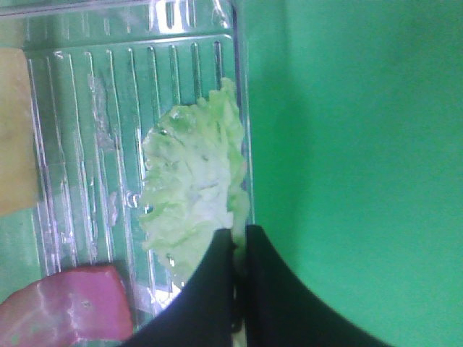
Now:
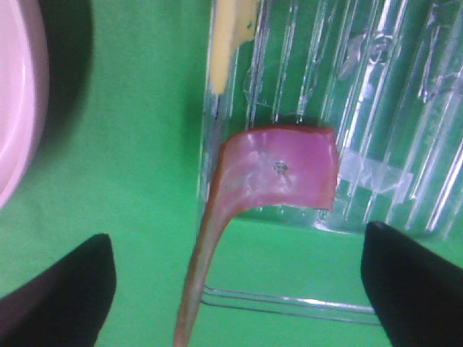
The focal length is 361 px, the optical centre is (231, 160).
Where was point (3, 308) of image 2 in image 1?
on the gripper
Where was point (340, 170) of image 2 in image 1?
[139, 300]
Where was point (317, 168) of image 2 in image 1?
[107, 302]
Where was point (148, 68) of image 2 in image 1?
out of view
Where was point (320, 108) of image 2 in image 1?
[106, 250]
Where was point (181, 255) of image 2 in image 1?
out of view
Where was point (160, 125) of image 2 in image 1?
out of view
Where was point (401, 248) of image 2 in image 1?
on the gripper
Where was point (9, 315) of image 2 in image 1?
on the gripper
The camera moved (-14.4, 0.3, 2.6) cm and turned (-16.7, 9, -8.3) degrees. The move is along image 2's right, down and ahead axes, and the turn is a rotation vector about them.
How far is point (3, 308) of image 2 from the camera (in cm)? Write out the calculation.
Same point in image 1: it moves with the camera, so can't triangulate
Estimated depth ≈ 7.7 cm
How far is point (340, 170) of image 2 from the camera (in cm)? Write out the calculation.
Same point in image 1: (139, 300)
Lens distortion: small
Corrected for the turn = (139, 300) rotated by (16.7, -9, 8.3) degrees = (71, 175)
Shift in x = 71 − 340 = -269 px
Pixels from centre = 71 − 231 = -160 px
Depth = (focal length × move right − pixels from centre × move ahead) / shift = (361 × (-14.4) − (-160) × 2.6) / (-269) = (-5198.4 − (-416)) / (-269) = -4782.4 / (-269) = 17.8 cm
